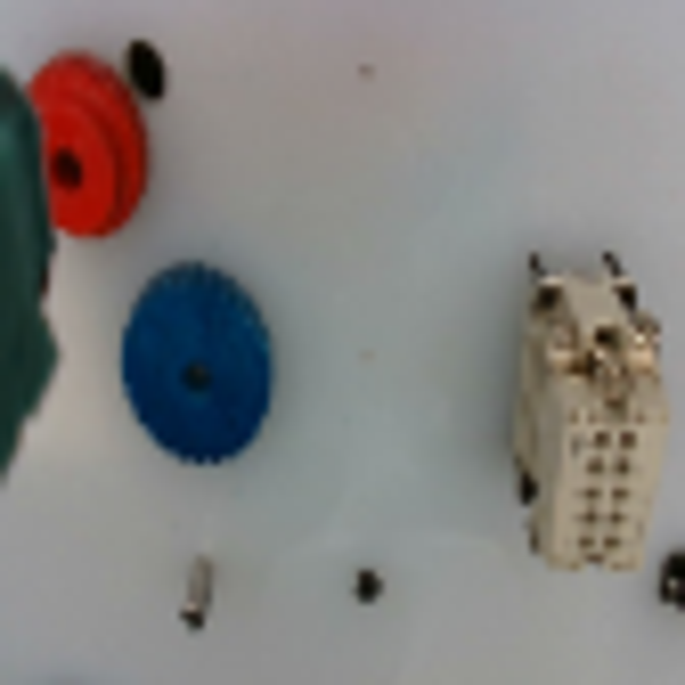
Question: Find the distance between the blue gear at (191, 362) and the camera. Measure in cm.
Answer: Roughly 31.3 cm.

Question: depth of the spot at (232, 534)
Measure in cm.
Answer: Roughly 34.6 cm.

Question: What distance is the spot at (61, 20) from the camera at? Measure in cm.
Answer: Roughly 28.1 cm.

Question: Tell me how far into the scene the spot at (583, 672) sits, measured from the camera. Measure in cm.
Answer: Roughly 35.4 cm.

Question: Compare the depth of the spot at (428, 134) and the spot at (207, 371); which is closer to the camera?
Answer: The spot at (428, 134).

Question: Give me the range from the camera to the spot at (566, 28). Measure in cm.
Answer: Roughly 24.8 cm.

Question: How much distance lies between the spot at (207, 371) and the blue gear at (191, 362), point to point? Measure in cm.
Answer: Roughly 0.9 cm.

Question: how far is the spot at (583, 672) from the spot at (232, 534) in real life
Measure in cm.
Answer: Roughly 24.1 cm.

